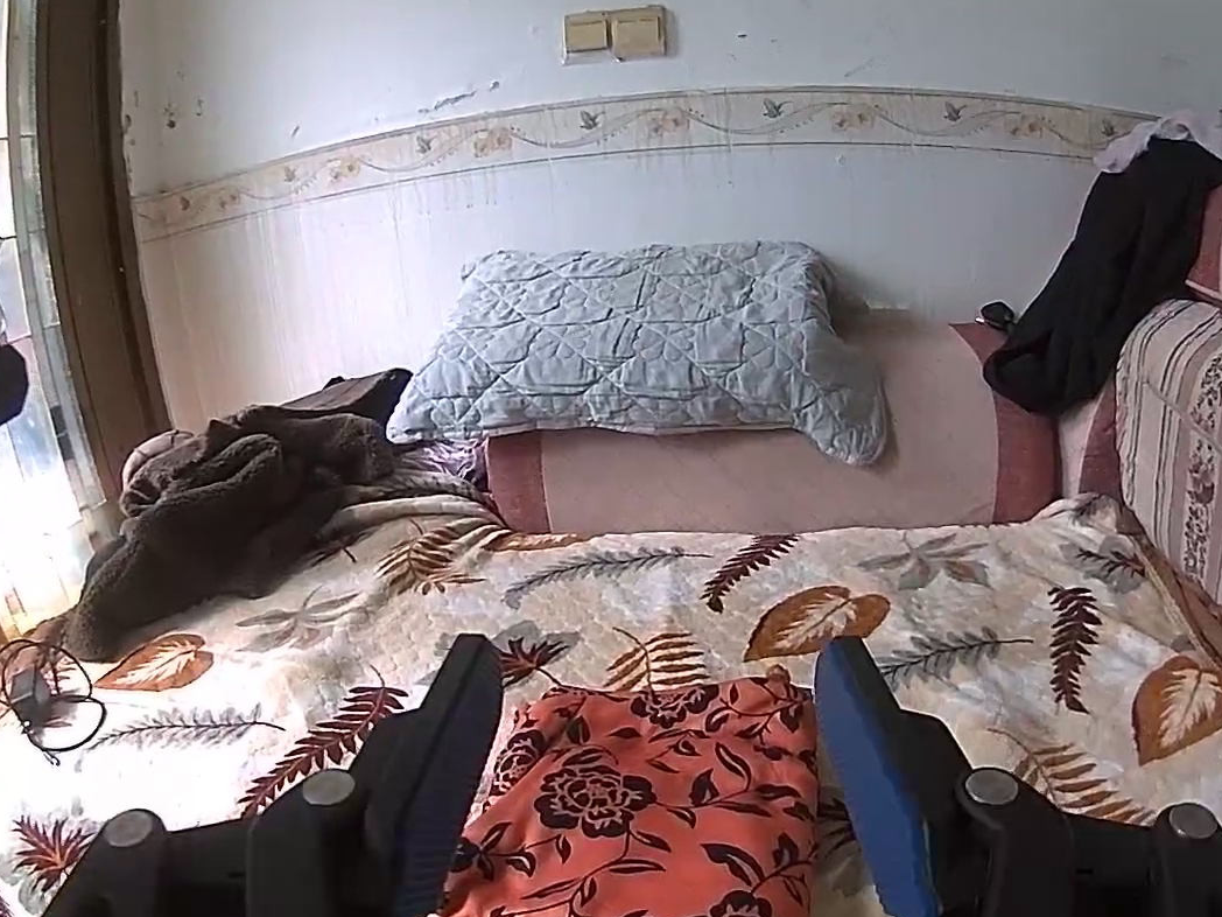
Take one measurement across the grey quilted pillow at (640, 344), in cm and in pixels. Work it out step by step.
Actual size ≈ 58.0 cm
Opposite edges: (440, 334), (860, 355)
Size in the image = √((860 - 440)² + (355 - 334)²) = 421 px
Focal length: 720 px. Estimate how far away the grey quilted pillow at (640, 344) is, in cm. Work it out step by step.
Depth = focal length · actual size / size in the image = 720 · 58.0 / 421 = 99.2 cm
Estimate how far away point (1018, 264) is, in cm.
108.2
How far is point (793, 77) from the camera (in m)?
1.029
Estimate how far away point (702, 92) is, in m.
1.058
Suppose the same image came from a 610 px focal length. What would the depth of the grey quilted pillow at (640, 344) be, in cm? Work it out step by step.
Depth = focal length · actual size / size in the image = 610 · 58.0 / 421 = 84.0 cm
